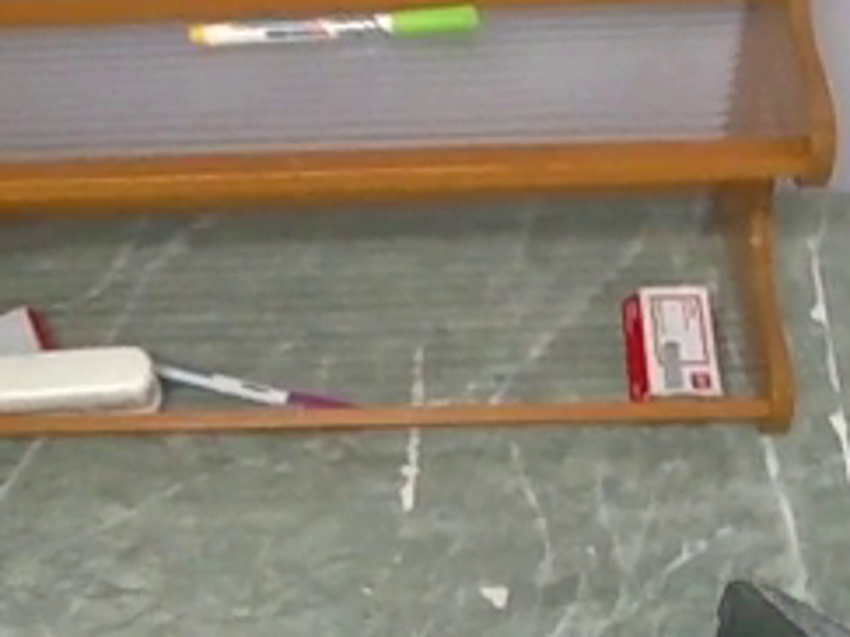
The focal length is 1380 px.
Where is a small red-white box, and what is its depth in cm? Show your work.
Position in the image: (673, 355)
Endpoints: (628, 346), (715, 340)
Apparent span = sqrt((715 - 628)**2 + (346 - 340)**2) = 87 px
True span ~ 4.6 cm
Depth = focal length * true span / apparent span = 1380 * 4.6 / 87 = 73.0 cm
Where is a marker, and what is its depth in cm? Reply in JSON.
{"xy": [414, 22], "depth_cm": 67.8}
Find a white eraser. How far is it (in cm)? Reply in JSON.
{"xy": [82, 379], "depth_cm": 71.3}
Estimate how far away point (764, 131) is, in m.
0.671
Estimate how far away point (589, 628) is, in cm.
65.9
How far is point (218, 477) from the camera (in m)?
0.719
